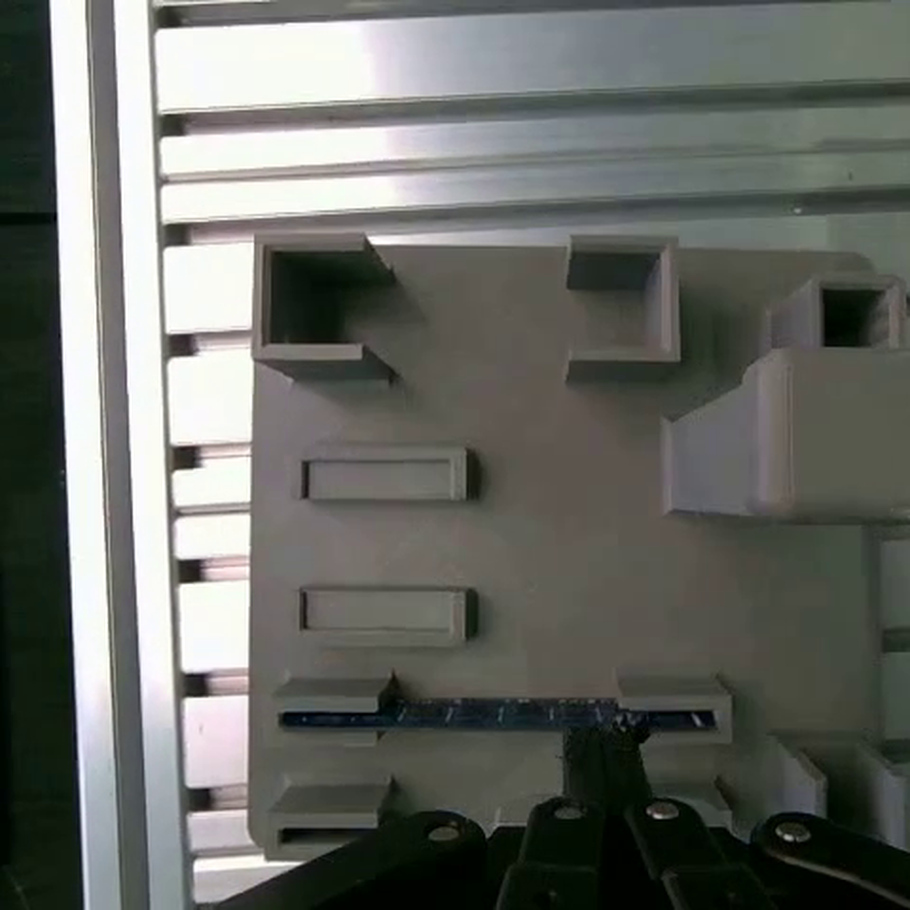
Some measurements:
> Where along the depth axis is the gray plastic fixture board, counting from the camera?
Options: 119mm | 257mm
257mm
